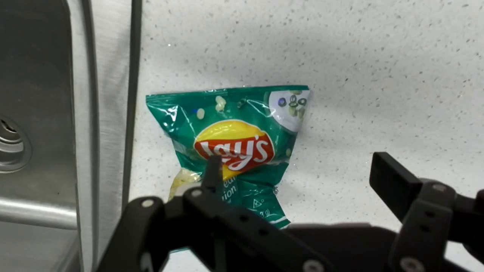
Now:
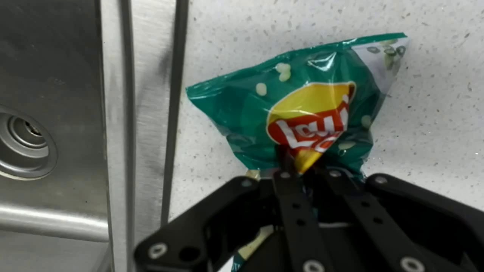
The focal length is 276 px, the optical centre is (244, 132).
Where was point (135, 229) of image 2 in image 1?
[99, 217]
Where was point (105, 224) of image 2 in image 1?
[74, 213]
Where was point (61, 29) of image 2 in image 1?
[38, 43]
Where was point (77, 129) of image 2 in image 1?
[50, 129]
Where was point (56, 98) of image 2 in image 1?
[31, 101]
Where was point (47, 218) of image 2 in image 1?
[21, 208]
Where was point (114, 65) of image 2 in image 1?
[82, 89]
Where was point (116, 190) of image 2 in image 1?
[83, 185]
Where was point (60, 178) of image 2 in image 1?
[33, 171]
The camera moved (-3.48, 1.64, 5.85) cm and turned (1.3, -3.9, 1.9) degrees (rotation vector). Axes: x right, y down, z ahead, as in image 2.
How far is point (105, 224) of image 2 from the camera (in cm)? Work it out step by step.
Match in image 1: (74, 213)
Lens distortion: small
Without the rotation = (74, 213) rotated by (-1.3, 3.9, -1.9) degrees = (101, 222)
Shift in x = 101 - 105 = -4 px, too small to triangulate
Depth by eye ≈ 40.5 cm
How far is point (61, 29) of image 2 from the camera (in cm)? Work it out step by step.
Match in image 1: (38, 43)
Lens distortion: small
Without the rotation = (38, 43) rotated by (-1.3, 3.9, -1.9) degrees = (65, 60)
Shift in y = 60 - 29 = 31 px
Pixels from centre = 60 - 132 = -72 px
Depth = (focal length * move down - pixels from centre * move ahead) / shift = (276 * 1.64 - (-72) * 5.85) / 31 = (452.64 - (-421.2)) / 31 = 873.84 / 31 = 28.2 cm
